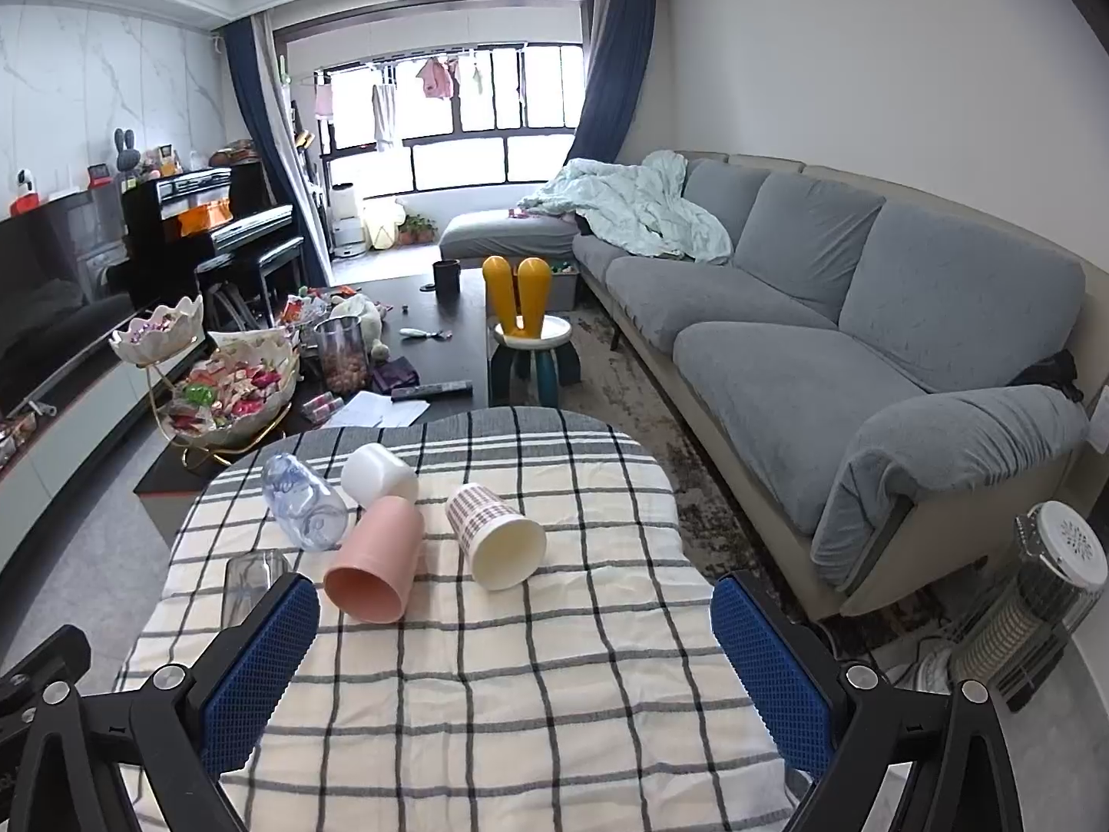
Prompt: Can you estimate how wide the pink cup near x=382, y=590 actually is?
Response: Close to 67 millimeters.

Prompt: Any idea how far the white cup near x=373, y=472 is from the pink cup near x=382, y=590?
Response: The distance is about 132 millimeters.

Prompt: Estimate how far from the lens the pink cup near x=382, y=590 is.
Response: Depth: 386 millimeters.

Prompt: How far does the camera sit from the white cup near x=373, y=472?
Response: 470 millimeters, roughly.

